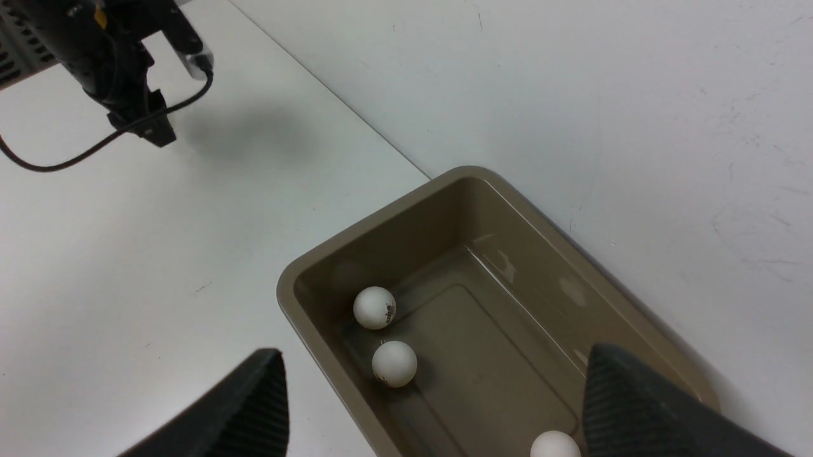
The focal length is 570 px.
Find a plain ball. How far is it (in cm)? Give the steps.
Position in the image: (394, 357)
Edge pixels: (394, 341), (394, 387)
Apparent size = 387 - 341 = 46 px
Real size ~ 3.9 cm
Distance = focal length * real size / apparent size = 570 * 3.9 / 46 = 48.3 cm
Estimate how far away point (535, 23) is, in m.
0.40
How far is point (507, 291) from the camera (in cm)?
57.5
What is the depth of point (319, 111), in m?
0.71
